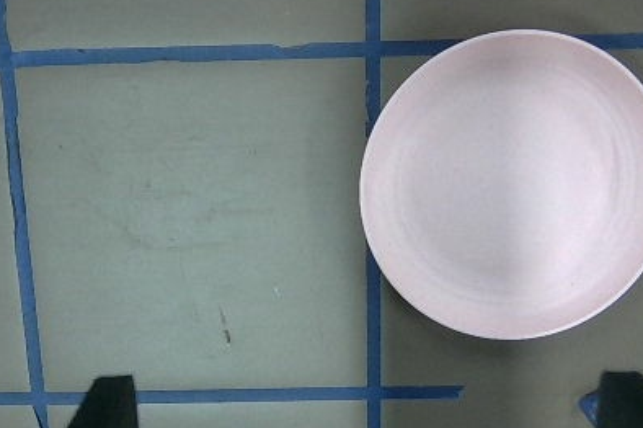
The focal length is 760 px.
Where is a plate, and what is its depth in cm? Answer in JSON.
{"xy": [516, 185], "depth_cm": 50.4}
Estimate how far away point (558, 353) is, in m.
0.53
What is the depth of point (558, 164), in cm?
50.1
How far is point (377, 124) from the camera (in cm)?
47.3
